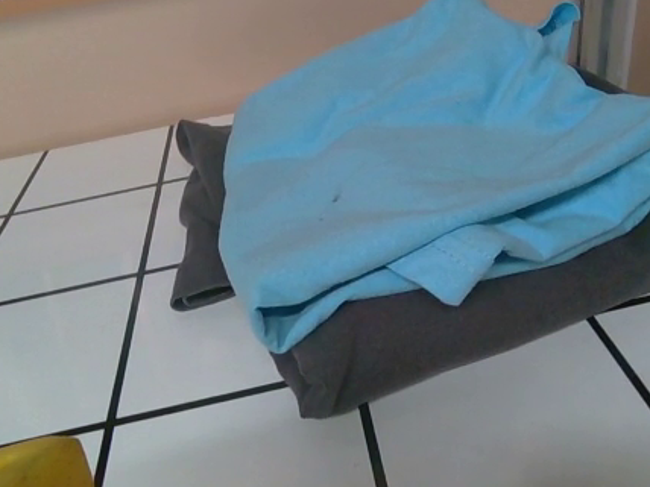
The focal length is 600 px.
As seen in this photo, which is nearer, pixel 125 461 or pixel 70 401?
pixel 125 461

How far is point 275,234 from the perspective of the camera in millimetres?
243

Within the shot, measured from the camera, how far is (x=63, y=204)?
407 millimetres

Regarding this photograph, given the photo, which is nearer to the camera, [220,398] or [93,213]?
[220,398]

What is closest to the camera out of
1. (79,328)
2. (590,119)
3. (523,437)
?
(523,437)

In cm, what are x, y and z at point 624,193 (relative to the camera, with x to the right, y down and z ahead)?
(11.8, -2.0, 22.8)

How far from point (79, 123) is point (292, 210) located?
30.1 centimetres

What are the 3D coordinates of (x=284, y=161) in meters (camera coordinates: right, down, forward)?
(-0.021, -0.043, 0.317)

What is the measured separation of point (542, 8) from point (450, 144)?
0.277 metres

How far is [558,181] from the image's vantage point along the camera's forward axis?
213mm

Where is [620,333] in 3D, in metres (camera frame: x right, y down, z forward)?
(0.119, 0.036, 0.232)

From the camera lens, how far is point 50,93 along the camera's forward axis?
1.540ft

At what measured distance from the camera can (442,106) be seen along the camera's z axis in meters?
0.305

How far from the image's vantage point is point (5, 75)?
0.458 meters

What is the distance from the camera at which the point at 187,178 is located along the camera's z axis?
1.330 feet

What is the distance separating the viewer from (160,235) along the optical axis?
0.354 metres

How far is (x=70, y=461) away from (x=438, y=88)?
0.269 metres

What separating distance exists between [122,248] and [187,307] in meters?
0.081

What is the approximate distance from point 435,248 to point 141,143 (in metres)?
0.325

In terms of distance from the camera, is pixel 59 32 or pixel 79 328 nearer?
pixel 79 328

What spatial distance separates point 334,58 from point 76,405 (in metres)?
0.229

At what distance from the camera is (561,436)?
0.659ft

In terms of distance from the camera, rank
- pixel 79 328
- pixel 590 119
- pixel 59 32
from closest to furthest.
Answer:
pixel 590 119, pixel 79 328, pixel 59 32
